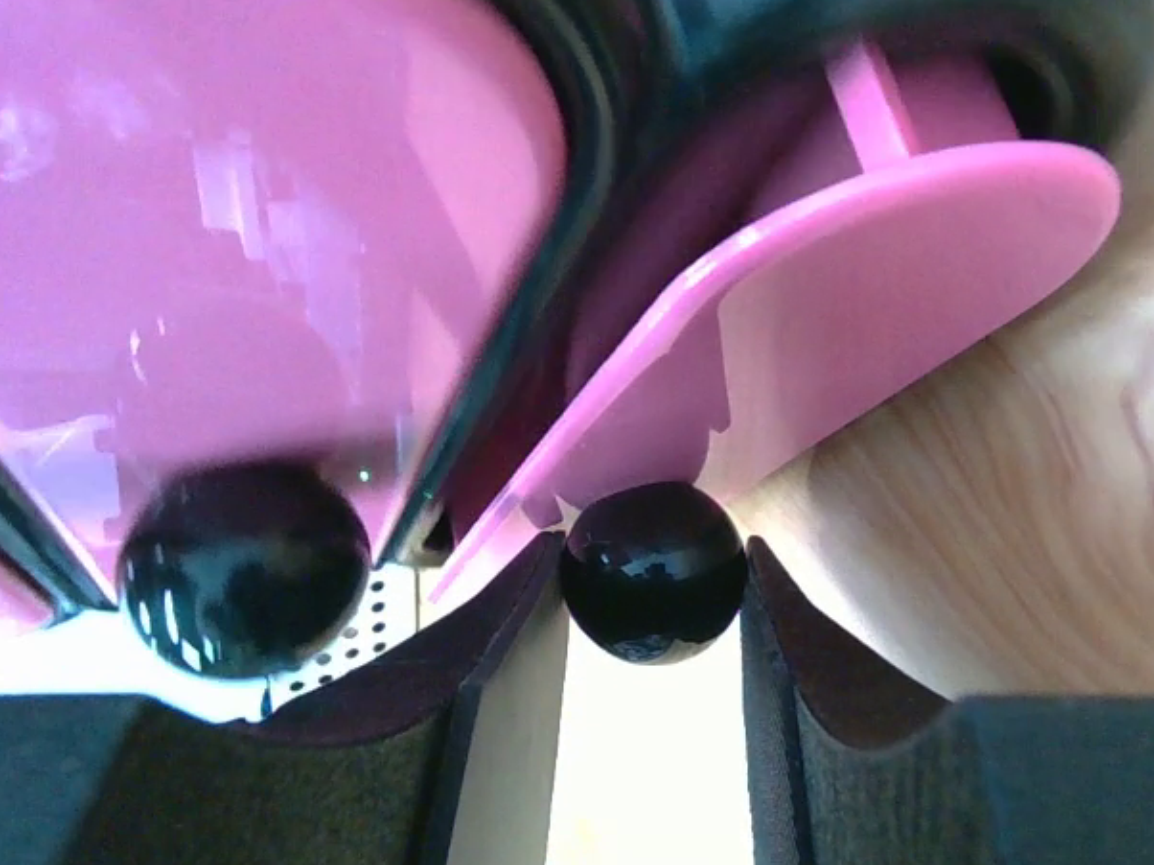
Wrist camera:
Prompt: Can I get the width of the black knob seen at (650, 564)?
Response: Around 2.9 centimeters.

Prompt: distance from camera to the black knob seen at (650, 564)?
Response: Around 12.1 centimeters.

